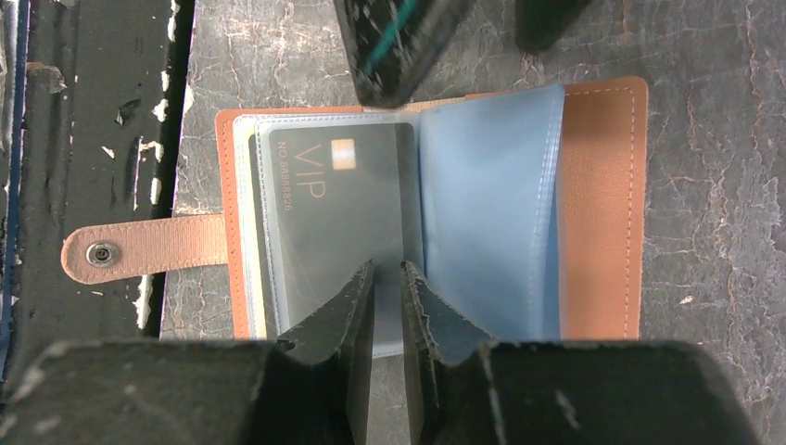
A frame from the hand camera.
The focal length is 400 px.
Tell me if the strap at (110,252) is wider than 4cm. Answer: no
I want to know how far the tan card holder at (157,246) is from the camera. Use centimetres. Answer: 15.9cm
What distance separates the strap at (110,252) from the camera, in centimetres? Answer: 14.8cm
